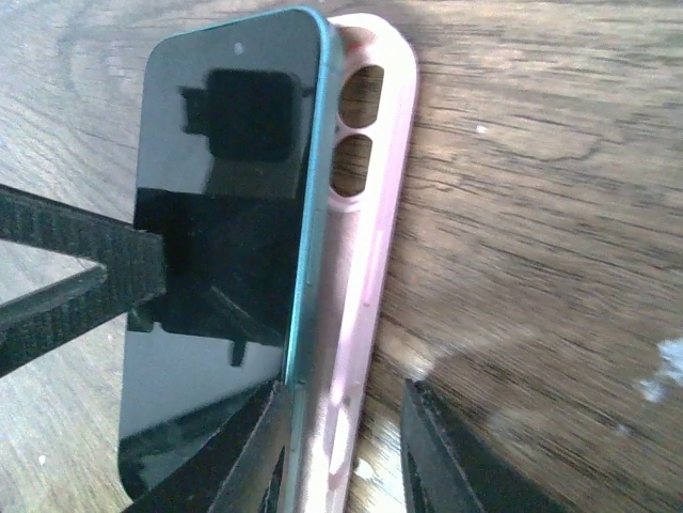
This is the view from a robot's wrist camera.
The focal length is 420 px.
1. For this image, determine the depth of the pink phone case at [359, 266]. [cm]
9 cm
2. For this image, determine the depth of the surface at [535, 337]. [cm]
8 cm
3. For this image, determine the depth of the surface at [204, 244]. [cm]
11 cm
